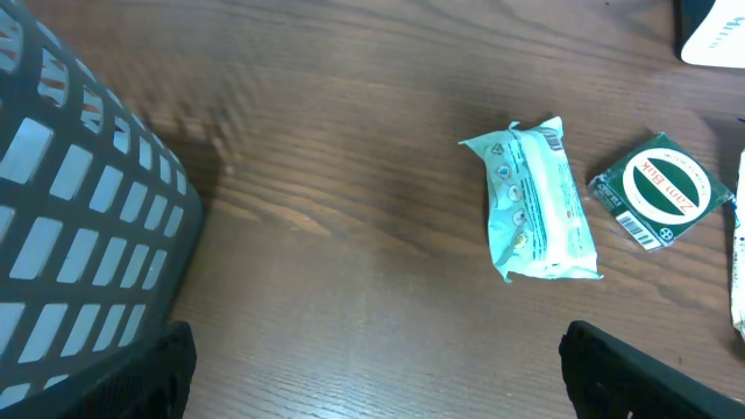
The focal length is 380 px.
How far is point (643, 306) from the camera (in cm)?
26.4
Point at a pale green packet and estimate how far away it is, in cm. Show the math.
Pixel: (541, 246)
Edge pixels: (510, 127), (550, 278)
Size in the image = √((550 − 510)² + (278 − 127)²) = 156 px
Real size ≈ 11.0 cm
Depth = focal length × real size / size in the image = 380 × 11.0 / 156 = 26.8 cm
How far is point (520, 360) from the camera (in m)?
0.262
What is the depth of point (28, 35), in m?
0.146
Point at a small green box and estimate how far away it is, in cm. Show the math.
Pixel: (658, 191)
Edge pixels: (618, 221), (697, 163)
Size in the image = √((697 − 618)² + (221 − 163)²) = 98 px
Real size ≈ 6.5 cm
Depth = focal length × real size / size in the image = 380 × 6.5 / 98 = 25.2 cm
